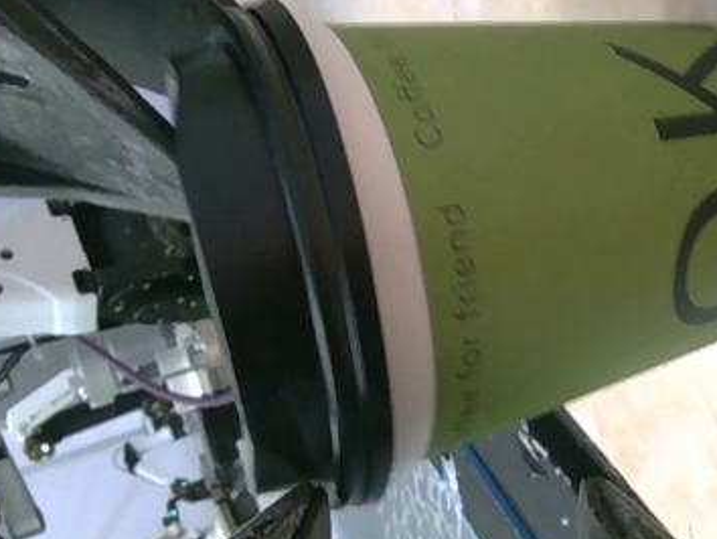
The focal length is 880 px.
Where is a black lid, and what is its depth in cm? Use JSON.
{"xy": [282, 248], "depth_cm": 12.0}
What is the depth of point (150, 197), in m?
0.166
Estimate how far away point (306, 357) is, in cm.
12.3
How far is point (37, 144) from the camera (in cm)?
16.6
